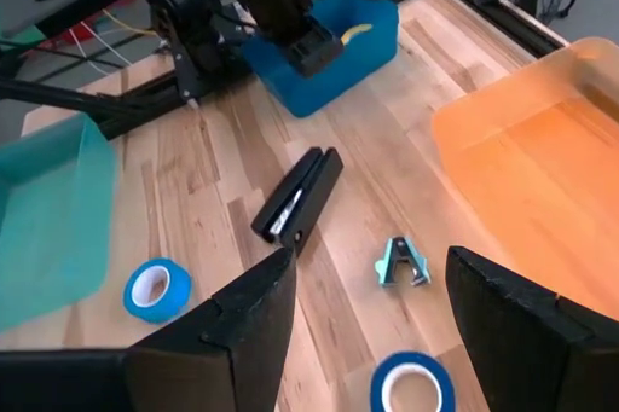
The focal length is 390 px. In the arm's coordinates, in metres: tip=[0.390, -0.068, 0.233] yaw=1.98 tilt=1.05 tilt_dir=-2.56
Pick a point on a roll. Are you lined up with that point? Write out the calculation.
Roll: at (158, 274)
Where the gripper would land if it went straight down: (445, 409)
Offset right in the picture ≈ -0.268 m
Offset up in the picture ≈ 0.129 m
Picture right, in the arm's axes = (cos(yaw), sin(yaw)) = (cos(1.98), sin(1.98)) = (-0.398, 0.917)
Picture up, in the arm's axes = (-sin(yaw), cos(yaw)) = (-0.917, -0.398)
Move = offset right × picture right + offset up × picture up = -0.268 × (-0.398, 0.917) + 0.129 × (-0.917, -0.398) = (-0.012, -0.297) m
Goal = tip + move = (0.390, -0.068) + (-0.012, -0.297) = (0.378, -0.365) m
Length of the move = √((-0.012)² + (-0.297)²) = 0.297 m
Lined up (within 0.02 m)? 0.297 ≥ 0.02, so no
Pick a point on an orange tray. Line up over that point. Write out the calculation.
Orange tray: at (578, 145)
Where the gripper would land if it went straight down: (445, 409)
Offset right in the picture ≈ 0.166 m
Offset up in the picture ≈ 0.224 m
Picture right, in the arm's axes = (cos(yaw), sin(yaw)) = (cos(1.98), sin(1.98)) = (-0.398, 0.917)
Picture up, in the arm's axes = (-sin(yaw), cos(yaw)) = (-0.917, -0.398)
Move = offset right × picture right + offset up × picture up = 0.166 × (-0.398, 0.917) + 0.224 × (-0.917, -0.398) = (-0.271, 0.063) m
Goal = tip + move = (0.390, -0.068) + (-0.271, 0.063) = (0.119, -0.005) m
Length of the move = √((-0.271)² + 0.063²) = 0.278 m
Lined up before the move (within 0.02 m)? 0.278 ≥ 0.02, so no
